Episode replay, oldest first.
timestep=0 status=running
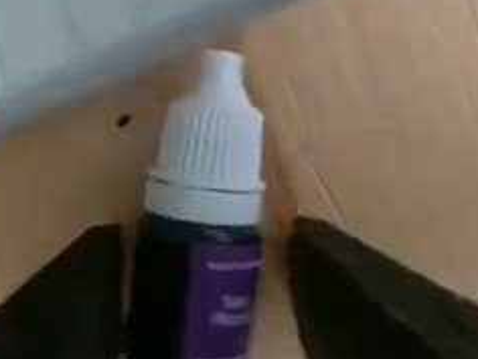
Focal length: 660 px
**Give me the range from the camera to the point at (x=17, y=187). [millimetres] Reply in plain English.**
107 millimetres, roughly.

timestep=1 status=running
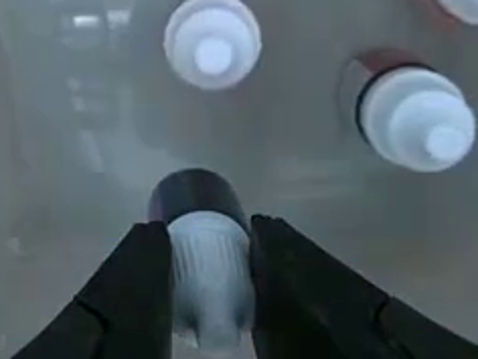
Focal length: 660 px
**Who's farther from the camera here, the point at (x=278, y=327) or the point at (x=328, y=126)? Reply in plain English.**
Looks like the point at (x=328, y=126).

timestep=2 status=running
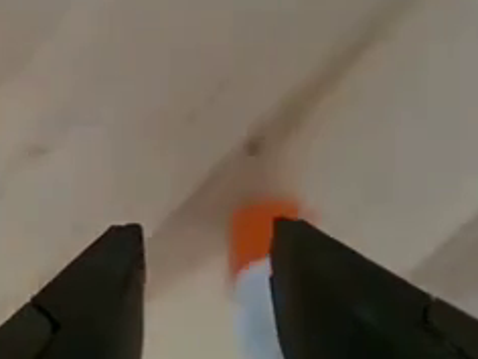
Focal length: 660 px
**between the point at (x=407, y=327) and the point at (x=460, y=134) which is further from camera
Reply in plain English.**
The point at (x=460, y=134) is more distant.

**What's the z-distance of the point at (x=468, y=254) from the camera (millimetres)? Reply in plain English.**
157 millimetres from the camera.

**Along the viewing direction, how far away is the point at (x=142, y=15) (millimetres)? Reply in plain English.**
131 millimetres, roughly.

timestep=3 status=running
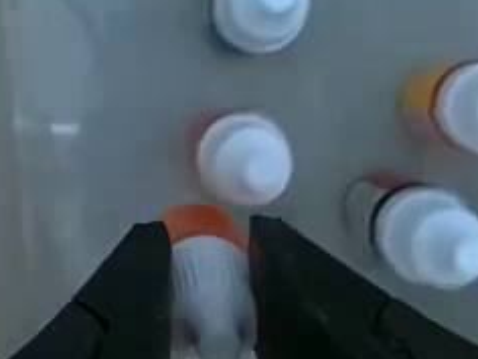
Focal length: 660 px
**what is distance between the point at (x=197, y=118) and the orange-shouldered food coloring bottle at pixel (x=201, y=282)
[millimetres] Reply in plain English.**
Close to 67 millimetres.

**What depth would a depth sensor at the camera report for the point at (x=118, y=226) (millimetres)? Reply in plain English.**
Maybe 163 millimetres.

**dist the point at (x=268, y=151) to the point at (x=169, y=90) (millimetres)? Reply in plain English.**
Close to 34 millimetres.

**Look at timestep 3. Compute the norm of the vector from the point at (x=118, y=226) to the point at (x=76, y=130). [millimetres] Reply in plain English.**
Looks like 26 millimetres.

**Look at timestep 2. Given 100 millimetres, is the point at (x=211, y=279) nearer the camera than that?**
No.

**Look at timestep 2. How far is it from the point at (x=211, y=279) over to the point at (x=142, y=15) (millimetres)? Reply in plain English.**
Straight line: 65 millimetres.

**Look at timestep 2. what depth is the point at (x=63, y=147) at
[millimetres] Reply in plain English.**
Looks like 144 millimetres.

